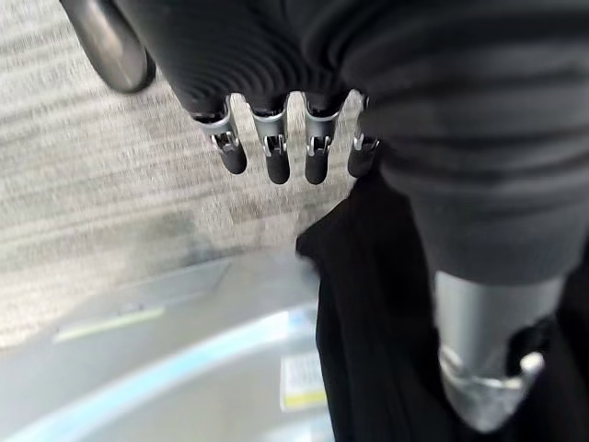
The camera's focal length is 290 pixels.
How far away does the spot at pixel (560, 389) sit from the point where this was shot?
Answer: 9.2 centimetres
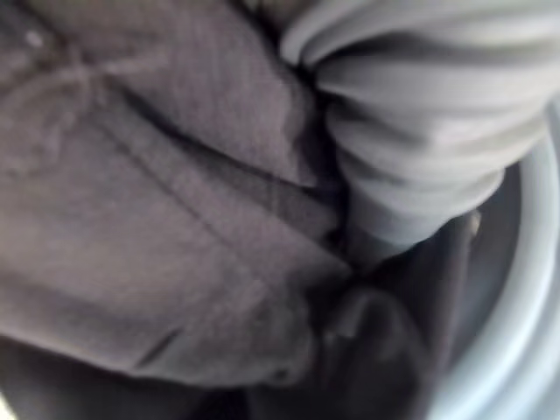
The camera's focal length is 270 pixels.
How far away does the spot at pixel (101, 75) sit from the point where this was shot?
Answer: 4.7 centimetres
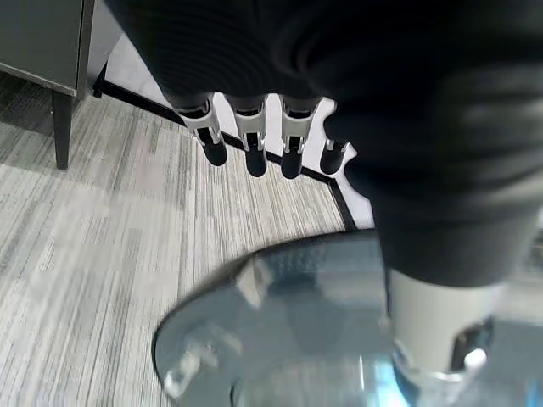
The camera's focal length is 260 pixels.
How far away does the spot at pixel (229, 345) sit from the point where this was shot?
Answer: 15.9 centimetres
